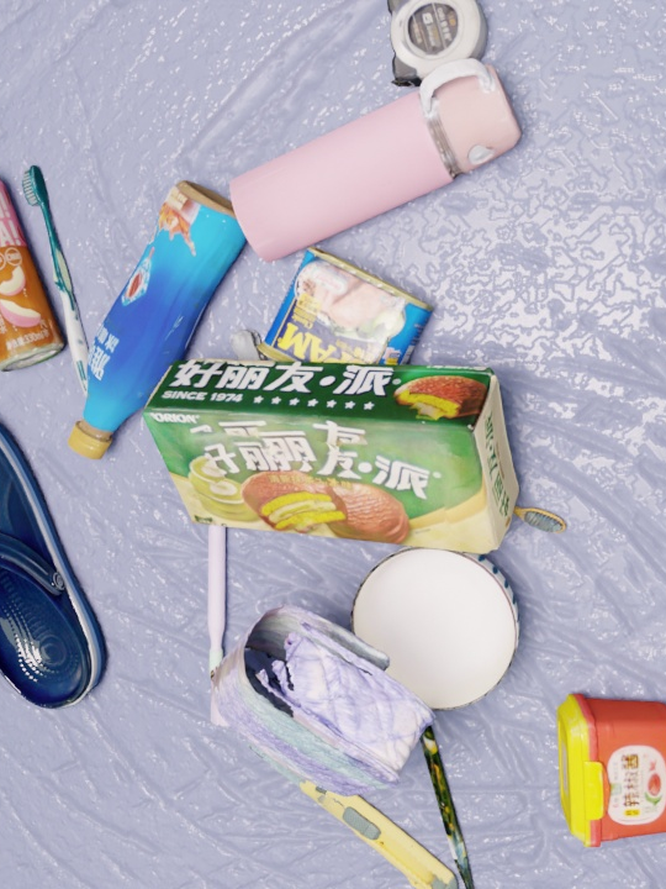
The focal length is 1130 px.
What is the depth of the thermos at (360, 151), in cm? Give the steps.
Opposite edges: (241, 230), (505, 90)
Real size parallel to the image plane ≈ 20.3 cm
Apparent size = √((505 - 241)² + (230 - 90)²) = 299 px
Depth = focal length × real size / apparent size = 1130 × 20.3 / 299 = 76.7 cm
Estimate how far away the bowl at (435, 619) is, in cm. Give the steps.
Opposite edges: (351, 626), (518, 626)
Real size parallel to the image plane ≈ 11.8 cm
Apparent size = 518 - 351 = 167 px
Depth = focal length × real size / apparent size = 1130 × 11.8 / 167 = 79.8 cm
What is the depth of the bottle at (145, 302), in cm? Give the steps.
Opposite edges: (219, 194), (84, 457)
Real size parallel to the image plane ≈ 22.0 cm
Apparent size = √((219 - 84)² + (457 - 194)²) = 296 px
Depth = focal length × real size / apparent size = 1130 × 22.0 / 296 = 84.0 cm
